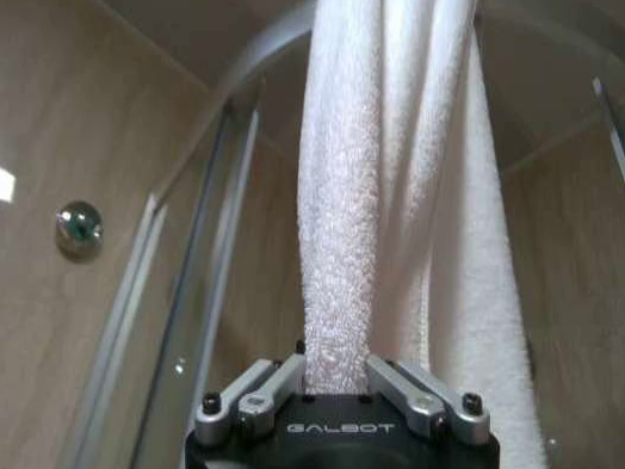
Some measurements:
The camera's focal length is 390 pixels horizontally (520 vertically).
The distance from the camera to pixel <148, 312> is 84 centimeters.
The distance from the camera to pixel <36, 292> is 75 centimeters.
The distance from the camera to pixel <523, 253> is 107 centimeters.
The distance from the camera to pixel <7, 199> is 76 centimeters.
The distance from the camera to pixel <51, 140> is 85 centimeters.
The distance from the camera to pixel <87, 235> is 83 centimeters.
